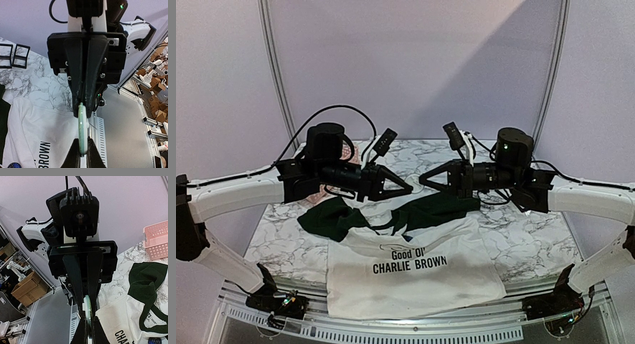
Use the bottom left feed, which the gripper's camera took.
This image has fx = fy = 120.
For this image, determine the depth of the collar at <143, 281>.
Looks like 0.372 m.
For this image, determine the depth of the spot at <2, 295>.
Looks like 1.337 m.
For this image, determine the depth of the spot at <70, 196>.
Looks like 0.096 m.
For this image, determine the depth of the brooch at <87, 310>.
Looks like 0.094 m.
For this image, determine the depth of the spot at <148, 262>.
Looks like 0.497 m.
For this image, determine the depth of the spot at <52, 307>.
Looks like 0.684 m.
